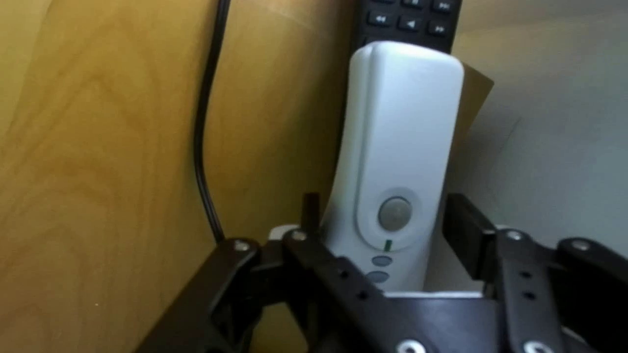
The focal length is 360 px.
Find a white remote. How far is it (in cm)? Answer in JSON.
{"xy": [407, 128], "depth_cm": 14.7}
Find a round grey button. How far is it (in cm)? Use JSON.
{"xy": [395, 214], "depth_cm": 15.3}
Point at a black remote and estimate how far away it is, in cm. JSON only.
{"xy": [409, 22], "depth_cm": 16.3}
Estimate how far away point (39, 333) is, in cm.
20.0
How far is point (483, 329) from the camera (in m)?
0.084
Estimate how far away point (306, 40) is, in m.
0.182
